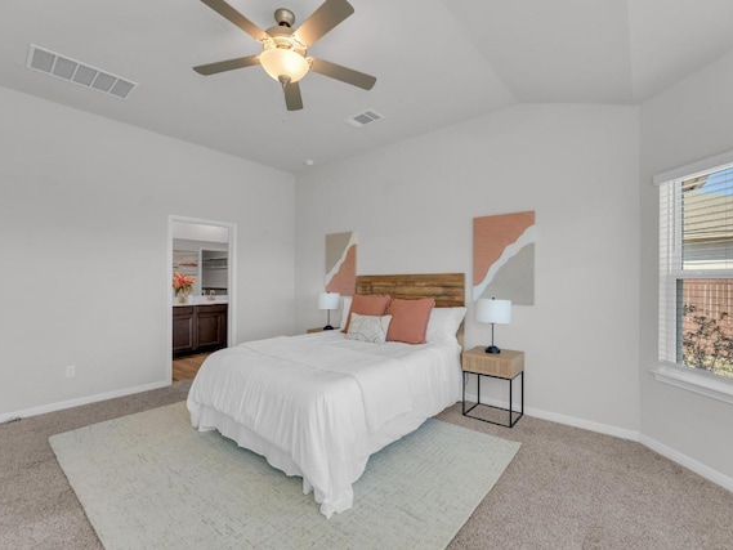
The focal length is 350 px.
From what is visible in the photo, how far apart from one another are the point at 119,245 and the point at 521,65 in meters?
4.45

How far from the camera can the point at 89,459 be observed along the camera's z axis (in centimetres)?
261

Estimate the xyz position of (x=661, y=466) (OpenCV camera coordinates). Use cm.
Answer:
(210, 136, 243)

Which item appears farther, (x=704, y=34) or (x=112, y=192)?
(x=112, y=192)

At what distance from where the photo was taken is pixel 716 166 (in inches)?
89.1

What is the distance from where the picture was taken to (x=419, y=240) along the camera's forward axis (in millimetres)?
4274

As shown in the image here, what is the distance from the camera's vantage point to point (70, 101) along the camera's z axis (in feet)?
11.7

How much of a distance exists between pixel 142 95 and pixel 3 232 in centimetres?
181

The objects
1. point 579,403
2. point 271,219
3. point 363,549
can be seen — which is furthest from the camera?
point 271,219

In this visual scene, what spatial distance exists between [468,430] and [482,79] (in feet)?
10.1

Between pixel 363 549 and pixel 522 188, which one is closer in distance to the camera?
pixel 363 549

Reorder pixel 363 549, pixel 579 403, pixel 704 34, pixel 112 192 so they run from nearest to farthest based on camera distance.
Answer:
pixel 363 549 → pixel 704 34 → pixel 579 403 → pixel 112 192

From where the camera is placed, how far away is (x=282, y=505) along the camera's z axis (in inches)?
81.8

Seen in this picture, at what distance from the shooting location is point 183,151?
456 cm

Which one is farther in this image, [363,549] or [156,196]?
[156,196]

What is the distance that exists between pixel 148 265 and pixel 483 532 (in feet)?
14.2

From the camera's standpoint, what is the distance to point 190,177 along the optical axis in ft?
15.2

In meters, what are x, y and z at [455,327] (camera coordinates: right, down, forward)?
(0.95, 0.56, 3.67)

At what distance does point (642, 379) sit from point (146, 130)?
224 inches

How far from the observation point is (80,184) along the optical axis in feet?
12.4

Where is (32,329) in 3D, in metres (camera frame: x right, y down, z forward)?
(-3.25, 0.53, 3.49)

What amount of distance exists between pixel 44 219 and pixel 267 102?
251cm

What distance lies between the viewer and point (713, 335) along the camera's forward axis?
93.2 inches
